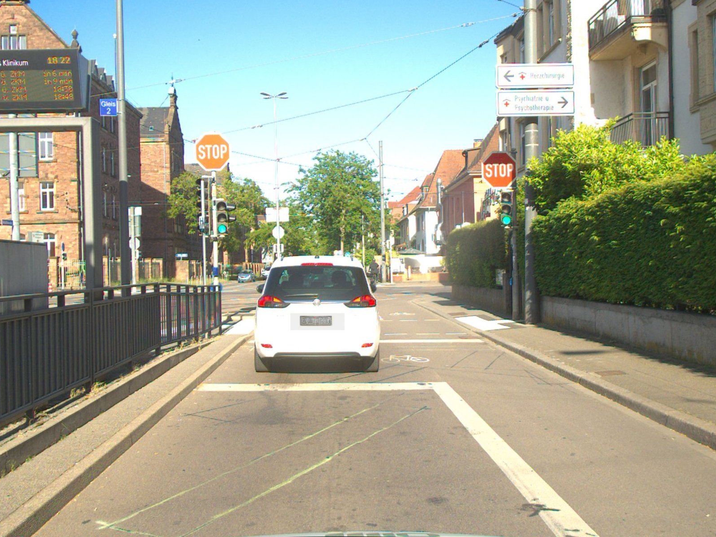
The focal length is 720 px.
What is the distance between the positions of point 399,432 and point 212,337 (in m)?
7.98

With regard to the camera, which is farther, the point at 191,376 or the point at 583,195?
the point at 583,195

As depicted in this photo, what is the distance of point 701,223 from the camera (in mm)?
9316

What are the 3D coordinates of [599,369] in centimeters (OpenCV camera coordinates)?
(329, 131, 992)

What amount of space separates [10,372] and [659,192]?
8705mm

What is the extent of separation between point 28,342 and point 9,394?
476mm

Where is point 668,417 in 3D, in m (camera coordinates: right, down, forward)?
(3.09, 1.42, 7.26)

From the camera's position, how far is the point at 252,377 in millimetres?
9993

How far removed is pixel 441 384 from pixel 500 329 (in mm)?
6809

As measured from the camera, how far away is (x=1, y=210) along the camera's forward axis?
5631cm

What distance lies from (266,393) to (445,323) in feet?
34.1

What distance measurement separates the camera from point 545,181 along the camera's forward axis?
16020 millimetres

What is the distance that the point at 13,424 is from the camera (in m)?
5.48

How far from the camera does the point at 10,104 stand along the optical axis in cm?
753

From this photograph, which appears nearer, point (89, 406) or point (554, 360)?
point (89, 406)

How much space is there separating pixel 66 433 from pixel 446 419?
358 centimetres

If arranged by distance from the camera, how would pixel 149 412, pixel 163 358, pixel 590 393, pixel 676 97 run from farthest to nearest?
pixel 676 97
pixel 163 358
pixel 590 393
pixel 149 412

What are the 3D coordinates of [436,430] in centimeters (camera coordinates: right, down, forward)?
(75, 148, 695)

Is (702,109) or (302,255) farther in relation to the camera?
(702,109)

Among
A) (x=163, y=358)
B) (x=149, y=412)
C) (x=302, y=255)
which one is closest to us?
(x=149, y=412)

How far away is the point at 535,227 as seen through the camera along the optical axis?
1629cm

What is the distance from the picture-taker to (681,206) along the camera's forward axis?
9603 millimetres

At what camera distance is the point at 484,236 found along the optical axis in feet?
74.5
